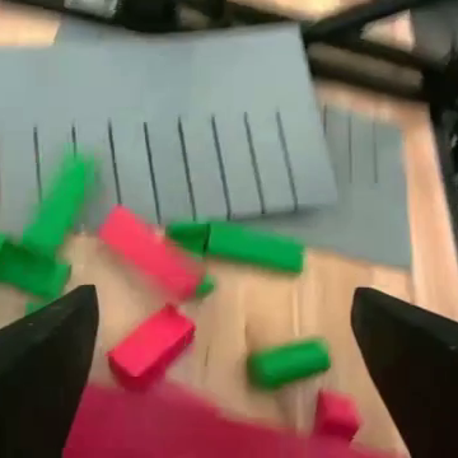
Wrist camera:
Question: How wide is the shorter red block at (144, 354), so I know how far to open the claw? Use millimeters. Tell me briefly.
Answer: Best guess: 34 mm.

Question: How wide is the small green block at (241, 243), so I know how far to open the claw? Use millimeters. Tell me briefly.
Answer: Best guess: 28 mm.

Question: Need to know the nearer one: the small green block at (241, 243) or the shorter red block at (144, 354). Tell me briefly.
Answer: The shorter red block is closer.

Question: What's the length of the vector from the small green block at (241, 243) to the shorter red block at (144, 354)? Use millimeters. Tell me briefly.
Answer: It comes to 128 mm.

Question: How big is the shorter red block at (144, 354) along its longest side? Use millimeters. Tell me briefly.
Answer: I make the shorter red block at (144, 354) about 67 mm.

